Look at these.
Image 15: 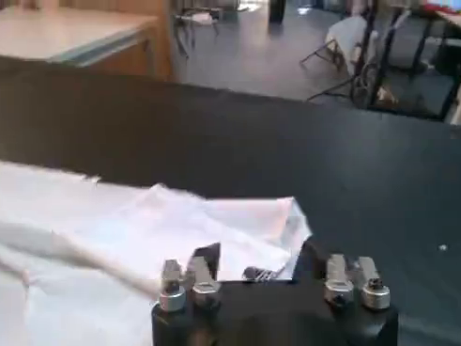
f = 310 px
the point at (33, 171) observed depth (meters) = 0.427
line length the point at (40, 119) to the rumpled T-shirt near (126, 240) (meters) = 0.371
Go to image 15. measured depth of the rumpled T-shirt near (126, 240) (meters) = 0.311
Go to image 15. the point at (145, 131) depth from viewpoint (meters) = 0.522
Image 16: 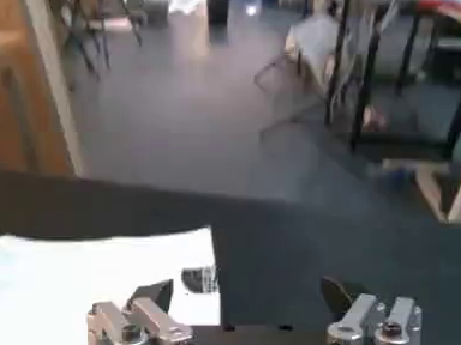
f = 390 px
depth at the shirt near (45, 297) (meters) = 0.272
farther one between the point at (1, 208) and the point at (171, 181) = point at (171, 181)
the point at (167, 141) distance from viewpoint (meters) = 2.259
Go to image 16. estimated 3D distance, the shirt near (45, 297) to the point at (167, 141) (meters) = 2.017
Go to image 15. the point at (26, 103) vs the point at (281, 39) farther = point at (281, 39)
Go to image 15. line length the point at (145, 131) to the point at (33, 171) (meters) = 0.170
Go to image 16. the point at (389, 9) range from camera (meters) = 1.719
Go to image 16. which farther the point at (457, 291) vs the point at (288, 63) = point at (288, 63)
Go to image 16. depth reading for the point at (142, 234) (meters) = 0.331
